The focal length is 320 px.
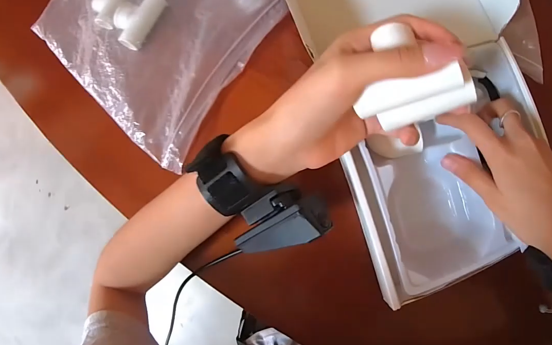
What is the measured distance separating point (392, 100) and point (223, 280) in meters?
0.209

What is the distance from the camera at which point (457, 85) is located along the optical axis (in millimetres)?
135

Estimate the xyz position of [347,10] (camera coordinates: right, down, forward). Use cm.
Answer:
(5.5, -12.5, 21.8)

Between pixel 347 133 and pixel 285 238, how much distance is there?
0.265 ft

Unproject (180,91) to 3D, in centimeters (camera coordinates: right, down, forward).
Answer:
(-8.9, -7.4, 27.7)

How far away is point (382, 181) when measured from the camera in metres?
0.216

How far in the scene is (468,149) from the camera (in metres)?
0.201

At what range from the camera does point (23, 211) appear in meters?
1.170

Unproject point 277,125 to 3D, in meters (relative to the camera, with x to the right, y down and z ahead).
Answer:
(0.001, -0.026, 0.171)

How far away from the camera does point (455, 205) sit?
0.243 meters

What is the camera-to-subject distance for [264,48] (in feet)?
0.930

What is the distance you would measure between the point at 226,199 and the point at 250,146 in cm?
3.8

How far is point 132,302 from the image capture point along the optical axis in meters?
0.235

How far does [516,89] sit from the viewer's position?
0.206m

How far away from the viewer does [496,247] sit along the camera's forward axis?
0.646 ft
